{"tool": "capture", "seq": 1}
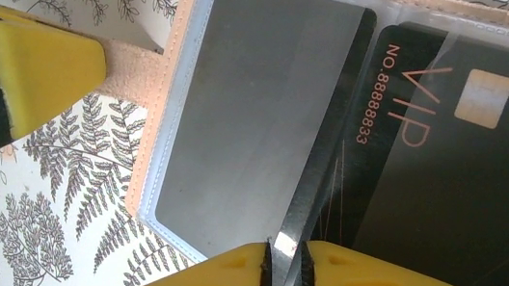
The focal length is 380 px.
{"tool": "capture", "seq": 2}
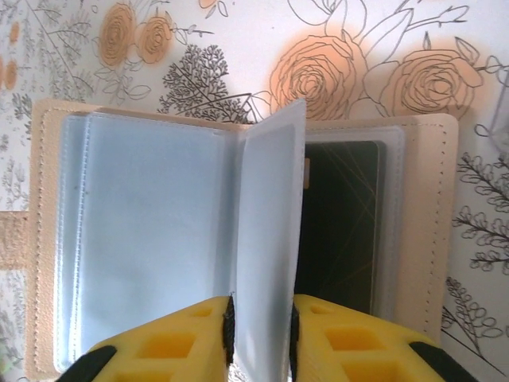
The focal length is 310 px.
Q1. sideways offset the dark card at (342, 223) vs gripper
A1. Looks like 2.9 centimetres right.

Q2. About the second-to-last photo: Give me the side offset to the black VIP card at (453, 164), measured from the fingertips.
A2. 3.7 centimetres right, roughly.

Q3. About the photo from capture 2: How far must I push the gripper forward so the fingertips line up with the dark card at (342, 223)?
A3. About 2.3 centimetres, forward only.

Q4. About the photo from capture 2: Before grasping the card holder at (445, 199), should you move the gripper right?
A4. Yes.

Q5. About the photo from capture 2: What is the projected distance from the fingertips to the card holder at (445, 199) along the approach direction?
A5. 1.6 centimetres forward.

